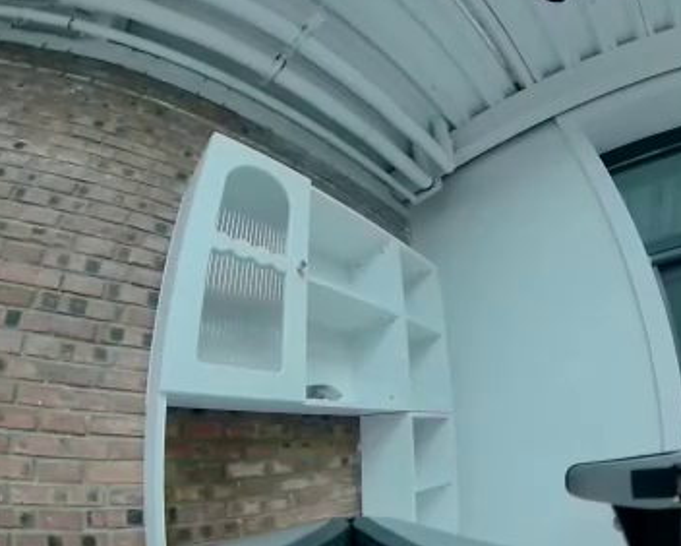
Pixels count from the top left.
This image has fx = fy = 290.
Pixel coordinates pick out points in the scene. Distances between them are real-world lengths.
Find the distance between the spot at column 339, row 153 and the spot at column 476, row 430. Round it. Reply in plain English.
Approximately 156 centimetres.
Could you estimate how far the spot at column 484, row 452 is from the camera? Round it. Reply in plain English.
The depth is 103 centimetres.
What's the range from the camera to the spot at column 206, row 519? Round it. Reply in plain English.
The spot at column 206, row 519 sits about 55 centimetres away.
How far are the spot at column 206, row 519 and the spot at column 440, row 436 from each other? Round it. Reply in plain English.
approx 86 centimetres
